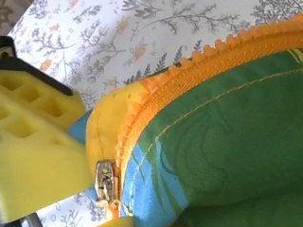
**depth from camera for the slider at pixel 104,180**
Roughly 103 mm.

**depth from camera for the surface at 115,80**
Roughly 389 mm.

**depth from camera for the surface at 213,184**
Roughly 81 mm.

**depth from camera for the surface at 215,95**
Roughly 87 mm.

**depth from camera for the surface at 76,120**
Roughly 146 mm.

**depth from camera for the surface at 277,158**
Roughly 89 mm.

